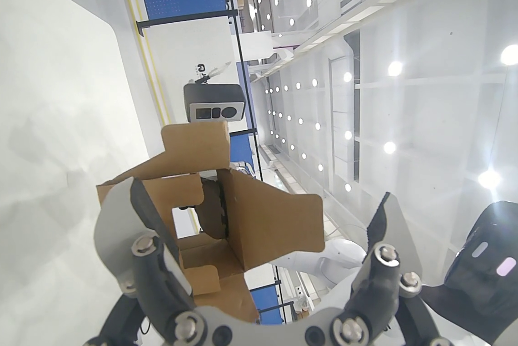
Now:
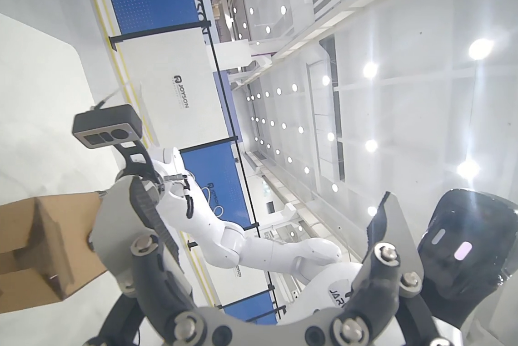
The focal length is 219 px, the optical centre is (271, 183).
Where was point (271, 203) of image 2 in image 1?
hidden
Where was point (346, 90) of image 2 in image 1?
[368, 88]
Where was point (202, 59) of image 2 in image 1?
[226, 49]
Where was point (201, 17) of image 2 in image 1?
[228, 6]
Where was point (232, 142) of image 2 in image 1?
[251, 134]
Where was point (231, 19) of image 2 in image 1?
[255, 10]
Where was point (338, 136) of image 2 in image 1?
[356, 135]
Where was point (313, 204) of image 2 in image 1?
[324, 202]
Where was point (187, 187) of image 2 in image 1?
moved
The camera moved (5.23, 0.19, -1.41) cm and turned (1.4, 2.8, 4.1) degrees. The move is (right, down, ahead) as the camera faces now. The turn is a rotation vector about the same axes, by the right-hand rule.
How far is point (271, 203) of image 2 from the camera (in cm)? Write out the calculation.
Match in image 1: hidden, so can't triangulate
Depth ≈ 718.7 cm
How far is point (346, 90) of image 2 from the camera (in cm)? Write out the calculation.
Match in image 1: (368, 88)
Lens distortion: small
Corrected for the turn = (368, 88) rotated by (-1.4, -2.8, -4.1) degrees = (348, 90)
Disparity in x = 348 - 346 = 2 px, too small to triangulate
Depth ≈ 499.1 cm
